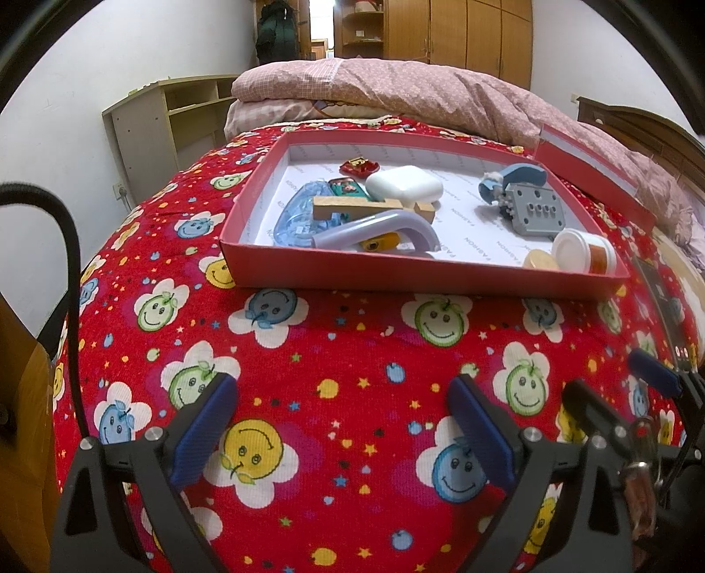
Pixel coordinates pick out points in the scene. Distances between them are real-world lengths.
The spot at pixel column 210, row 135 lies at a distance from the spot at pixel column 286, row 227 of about 2145 mm.
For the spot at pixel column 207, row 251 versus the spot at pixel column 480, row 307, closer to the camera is the spot at pixel column 480, row 307.
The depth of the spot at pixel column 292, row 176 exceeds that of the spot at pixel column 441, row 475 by 135 mm.
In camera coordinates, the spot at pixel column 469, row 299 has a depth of 136 mm.
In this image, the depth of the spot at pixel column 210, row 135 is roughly 1611 mm.
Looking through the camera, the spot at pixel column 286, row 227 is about 150 mm away.
